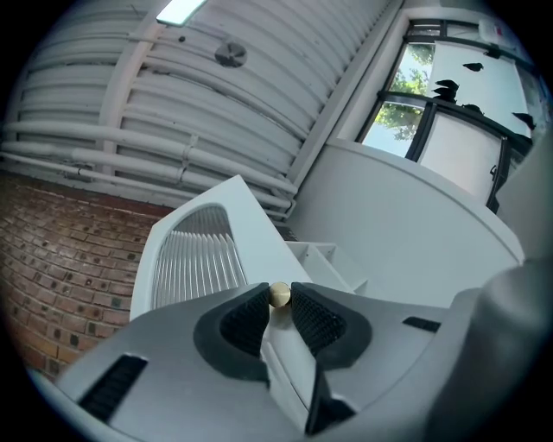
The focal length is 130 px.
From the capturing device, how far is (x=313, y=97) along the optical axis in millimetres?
1127

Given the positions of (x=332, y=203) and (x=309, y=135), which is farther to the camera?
(x=309, y=135)

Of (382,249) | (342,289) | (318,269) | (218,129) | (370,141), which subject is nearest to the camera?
(342,289)

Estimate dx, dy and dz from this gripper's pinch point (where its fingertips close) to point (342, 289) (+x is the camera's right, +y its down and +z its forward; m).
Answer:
(0.275, 0.266, 0.395)

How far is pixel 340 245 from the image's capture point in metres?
0.990

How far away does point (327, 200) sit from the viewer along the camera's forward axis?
1.186 metres

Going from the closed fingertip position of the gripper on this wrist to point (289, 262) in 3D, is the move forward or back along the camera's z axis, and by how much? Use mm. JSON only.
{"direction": "forward", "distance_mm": 26}

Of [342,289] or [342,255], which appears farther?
[342,255]

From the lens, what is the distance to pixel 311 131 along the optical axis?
133.2 centimetres

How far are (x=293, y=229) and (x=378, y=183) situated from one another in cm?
95.9

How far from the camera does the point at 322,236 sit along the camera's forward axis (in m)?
1.158

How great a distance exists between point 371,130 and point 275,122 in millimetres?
1157

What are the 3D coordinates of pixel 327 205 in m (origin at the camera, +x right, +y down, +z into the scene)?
(0.452, -0.112, 1.179)

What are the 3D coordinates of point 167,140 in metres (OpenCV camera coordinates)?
(-0.696, -0.486, 0.597)

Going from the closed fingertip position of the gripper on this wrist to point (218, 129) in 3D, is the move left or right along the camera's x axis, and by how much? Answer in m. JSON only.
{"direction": "left", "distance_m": 0.551}

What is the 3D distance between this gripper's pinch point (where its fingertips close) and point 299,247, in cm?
58.5

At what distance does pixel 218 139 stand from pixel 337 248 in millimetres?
1353

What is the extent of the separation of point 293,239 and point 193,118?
148.1cm

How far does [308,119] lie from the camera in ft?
4.157

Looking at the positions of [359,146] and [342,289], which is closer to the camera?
[342,289]

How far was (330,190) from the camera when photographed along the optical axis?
3.875 feet

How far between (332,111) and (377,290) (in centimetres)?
164.9

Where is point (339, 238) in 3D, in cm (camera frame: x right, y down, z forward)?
(49.9, 17.3, 101.8)

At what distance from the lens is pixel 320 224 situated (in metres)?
1.204

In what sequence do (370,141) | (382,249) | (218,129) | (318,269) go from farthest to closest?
1. (370,141)
2. (218,129)
3. (382,249)
4. (318,269)

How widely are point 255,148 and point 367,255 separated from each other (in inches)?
54.15

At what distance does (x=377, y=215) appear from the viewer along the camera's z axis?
2.644ft
